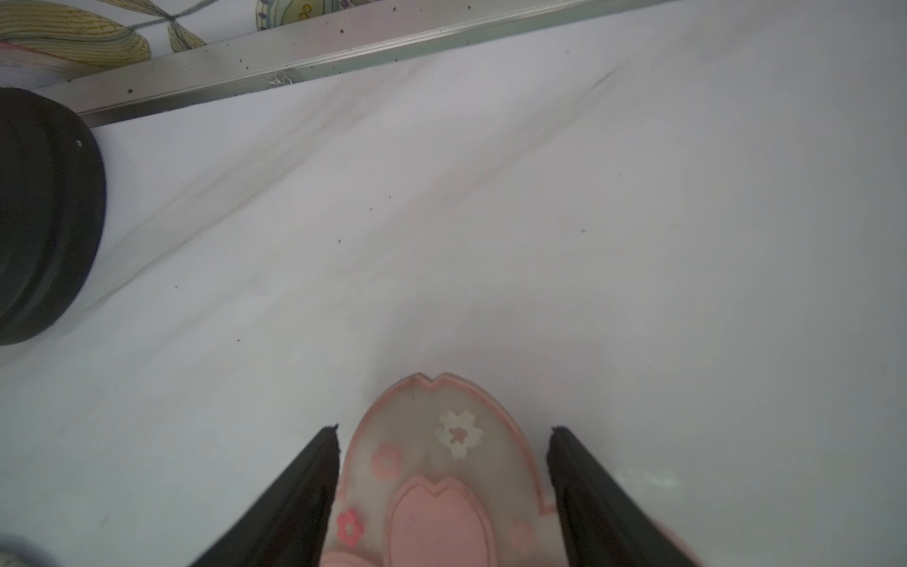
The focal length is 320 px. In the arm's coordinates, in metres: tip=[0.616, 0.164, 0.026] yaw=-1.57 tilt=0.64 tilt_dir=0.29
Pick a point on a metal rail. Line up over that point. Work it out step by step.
Metal rail: at (344, 46)
Going straight down, the gripper lands at: (444, 437)
Error right in the image ≈ -0.046 m
Error up in the image ≈ 0.147 m
Image right, in the arm's axes = (cos(yaw), sin(yaw)) = (cos(-1.57), sin(-1.57)) = (0.001, -1.000)
Image up, in the arm's axes = (-sin(yaw), cos(yaw)) = (1.000, 0.001)
Move = error right × image right + error up × image up = -0.046 × (0.001, -1.000) + 0.147 × (1.000, 0.001) = (0.147, 0.046) m
Goal = tip + move = (0.616, 0.164) + (0.147, 0.046) = (0.763, 0.210) m
Distance to move = √(0.147² + 0.046²) = 0.154 m
Lined up before moving (within 0.02 m)? 0.154 ≥ 0.02, so no
